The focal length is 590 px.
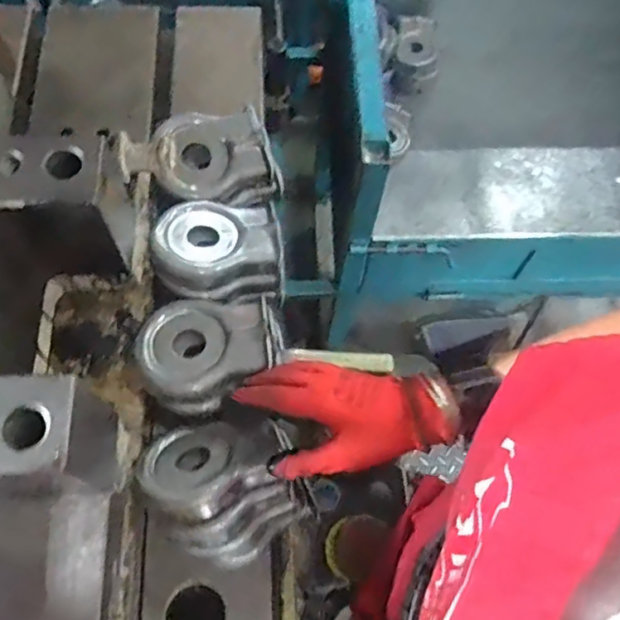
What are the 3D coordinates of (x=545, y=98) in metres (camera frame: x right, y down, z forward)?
(0.558, -0.501, 1.389)

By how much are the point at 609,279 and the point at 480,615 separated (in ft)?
3.02

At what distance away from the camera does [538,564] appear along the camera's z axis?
23.4 cm

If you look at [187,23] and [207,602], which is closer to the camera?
[207,602]

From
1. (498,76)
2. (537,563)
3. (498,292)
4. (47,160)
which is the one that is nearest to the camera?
(537,563)

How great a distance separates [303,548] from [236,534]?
77 millimetres

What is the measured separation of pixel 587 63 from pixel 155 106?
994mm

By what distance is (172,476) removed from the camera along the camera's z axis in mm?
489

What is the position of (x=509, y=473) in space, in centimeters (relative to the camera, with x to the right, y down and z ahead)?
(10.1, 8.3, 29.8)

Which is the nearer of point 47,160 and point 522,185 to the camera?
point 47,160

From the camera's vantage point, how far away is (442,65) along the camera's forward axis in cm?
135.4

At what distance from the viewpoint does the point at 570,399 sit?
11.74 inches

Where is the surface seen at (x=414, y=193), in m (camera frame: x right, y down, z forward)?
(0.207, -0.230, 1.163)

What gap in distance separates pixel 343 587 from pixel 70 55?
71.7 centimetres

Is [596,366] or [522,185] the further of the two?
[522,185]

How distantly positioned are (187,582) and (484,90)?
4.247 feet

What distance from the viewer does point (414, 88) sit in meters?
1.24

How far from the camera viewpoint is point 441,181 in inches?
46.70

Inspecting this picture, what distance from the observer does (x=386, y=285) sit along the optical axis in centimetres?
107.4

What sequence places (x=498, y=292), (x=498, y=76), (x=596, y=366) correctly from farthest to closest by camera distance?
(x=498, y=76) > (x=498, y=292) > (x=596, y=366)

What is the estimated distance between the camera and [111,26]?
758mm

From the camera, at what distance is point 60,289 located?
0.52 m

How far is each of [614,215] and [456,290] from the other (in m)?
0.35
